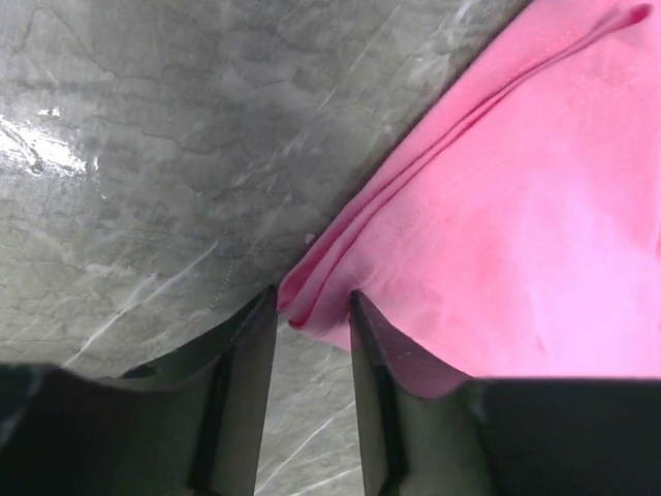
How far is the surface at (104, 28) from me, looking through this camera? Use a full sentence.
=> The camera is separated from the surface at (104, 28) by 93 mm.
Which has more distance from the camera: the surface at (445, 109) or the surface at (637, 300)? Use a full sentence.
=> In this photo, of the surface at (637, 300) and the surface at (445, 109), the more distant one is the surface at (637, 300).
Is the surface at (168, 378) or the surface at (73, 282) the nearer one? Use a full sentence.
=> Of the surface at (168, 378) and the surface at (73, 282), the one in front from the camera's view is the surface at (168, 378).
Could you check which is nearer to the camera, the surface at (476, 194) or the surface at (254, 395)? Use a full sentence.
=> In the depth comparison of the surface at (476, 194) and the surface at (254, 395), the closer one is the surface at (254, 395).
